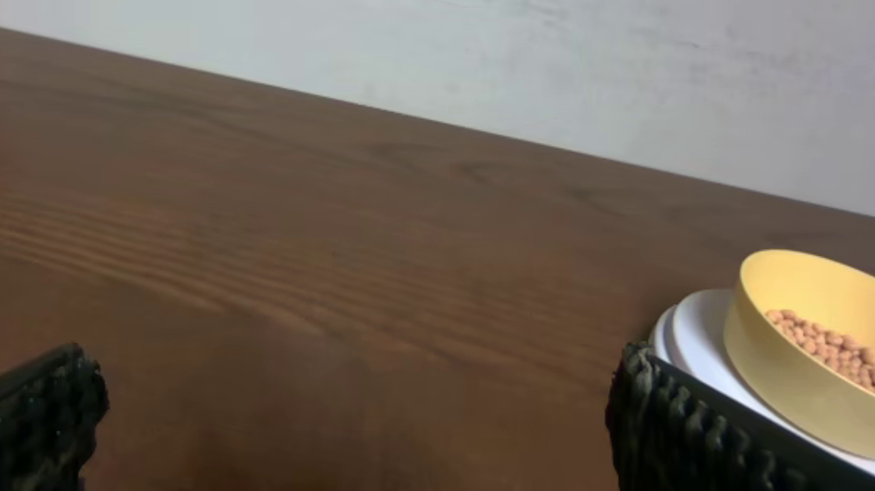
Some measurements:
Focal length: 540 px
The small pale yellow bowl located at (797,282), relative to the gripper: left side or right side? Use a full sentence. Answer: To grasp the small pale yellow bowl, the jaws have to slide right.
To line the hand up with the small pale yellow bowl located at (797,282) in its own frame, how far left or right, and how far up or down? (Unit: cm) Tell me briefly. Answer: Move 26 centimeters to the right and 12 centimeters down.
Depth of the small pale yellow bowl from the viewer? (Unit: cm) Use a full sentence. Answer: The small pale yellow bowl sits 32 centimeters from the camera.
